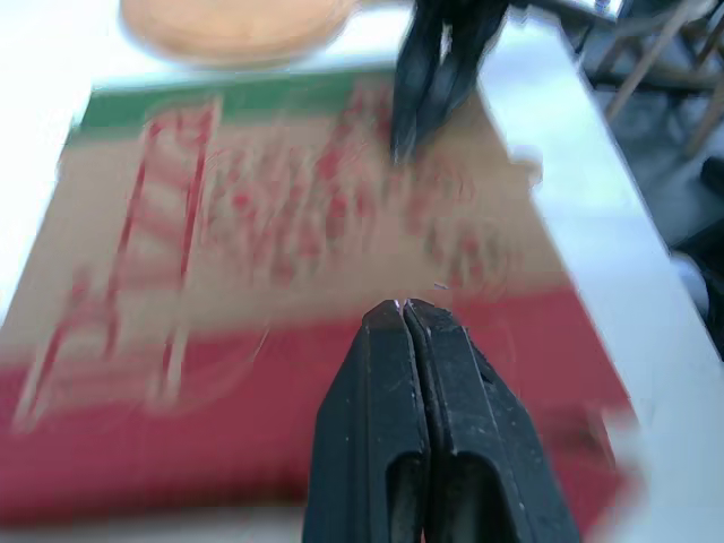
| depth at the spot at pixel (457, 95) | 0.188 m |
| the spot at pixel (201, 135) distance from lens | 0.198 m |
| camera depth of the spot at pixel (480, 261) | 0.154 m |
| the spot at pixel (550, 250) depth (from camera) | 0.162 m |
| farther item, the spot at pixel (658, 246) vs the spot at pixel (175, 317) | The spot at pixel (658, 246) |
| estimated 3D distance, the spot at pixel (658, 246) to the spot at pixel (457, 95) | 0.180 m |
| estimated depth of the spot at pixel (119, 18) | 0.386 m |
